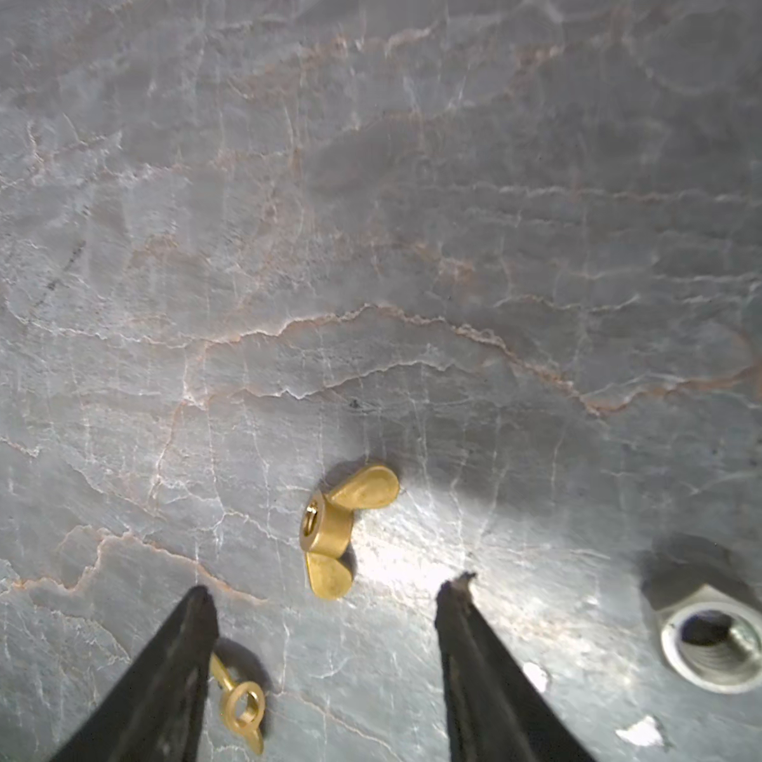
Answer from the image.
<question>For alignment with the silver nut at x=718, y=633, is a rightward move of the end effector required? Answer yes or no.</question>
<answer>yes</answer>
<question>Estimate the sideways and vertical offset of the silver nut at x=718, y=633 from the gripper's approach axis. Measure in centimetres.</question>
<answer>right: 10.6 cm and down: 2.3 cm</answer>
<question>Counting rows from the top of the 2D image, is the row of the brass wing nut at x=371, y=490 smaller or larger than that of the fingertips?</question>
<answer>smaller</answer>
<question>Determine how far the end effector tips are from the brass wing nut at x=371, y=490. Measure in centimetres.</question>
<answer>~4.8 cm</answer>
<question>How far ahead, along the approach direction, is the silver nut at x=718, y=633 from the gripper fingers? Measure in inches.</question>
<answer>~0.4 in</answer>
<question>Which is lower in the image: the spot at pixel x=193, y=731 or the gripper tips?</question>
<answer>the spot at pixel x=193, y=731</answer>
